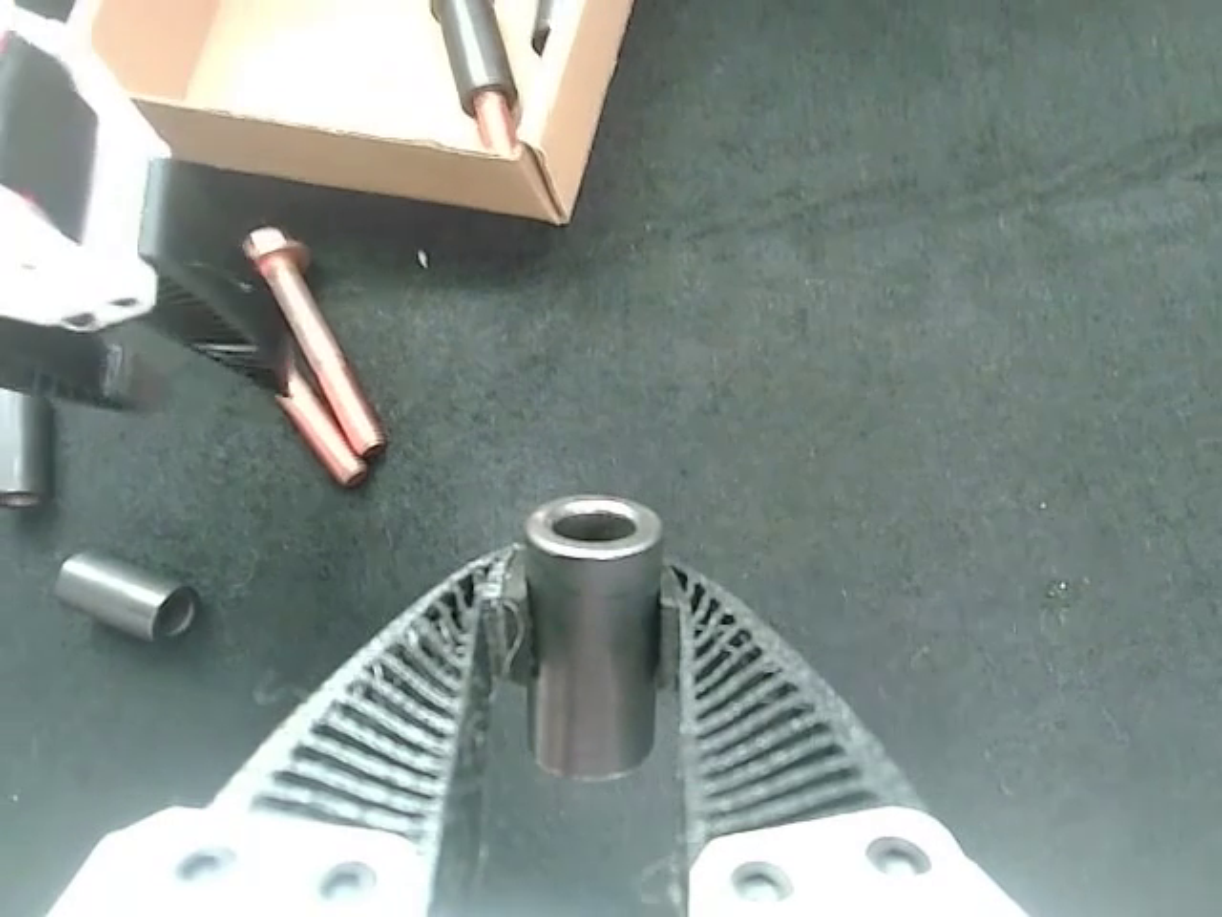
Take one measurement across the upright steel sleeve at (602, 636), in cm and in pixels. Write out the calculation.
Real span ≈ 1.8 cm
Endpoints: (533, 639), (659, 634)
Span in pixels = √((659 - 533)² + (639 - 634)²) = 126 px
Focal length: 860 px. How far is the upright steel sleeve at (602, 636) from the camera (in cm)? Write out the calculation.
Distance from the camera = focal length · real span / span in pixels = 860 · 1.8 / 126 = 12.3 cm
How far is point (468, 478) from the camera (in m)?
0.253
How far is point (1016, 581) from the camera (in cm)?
21.7
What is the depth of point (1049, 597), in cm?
21.4
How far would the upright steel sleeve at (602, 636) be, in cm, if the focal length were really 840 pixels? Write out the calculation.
Distance from the camera = focal length · real span / span in pixels = 840 · 1.8 / 126 = 12.0 cm
